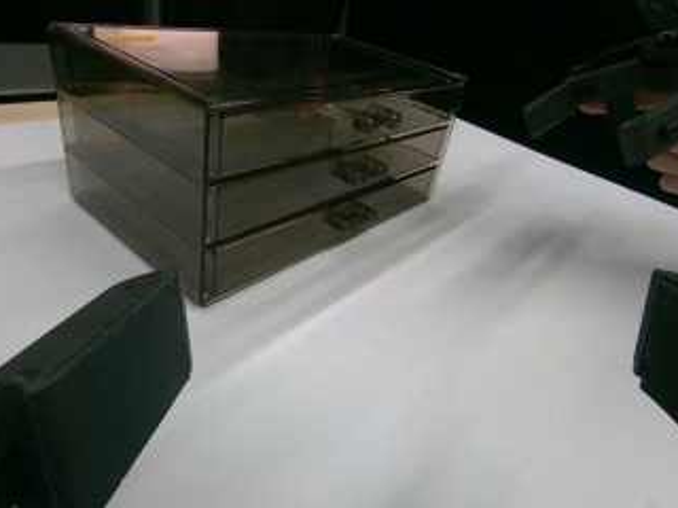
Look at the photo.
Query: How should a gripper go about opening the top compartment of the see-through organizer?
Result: Grip its front handle and pull gently outward.
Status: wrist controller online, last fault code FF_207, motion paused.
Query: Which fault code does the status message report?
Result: FF_207
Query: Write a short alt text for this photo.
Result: Smoky three-drawer plastic organizer on a white table, with dark grippers nearby.
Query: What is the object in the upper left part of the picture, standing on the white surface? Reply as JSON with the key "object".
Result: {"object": "transparent smoky-grey drawer box"}
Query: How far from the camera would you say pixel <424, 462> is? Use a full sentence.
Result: The z-distance from the camera to pixel <424, 462> is 19 cm.
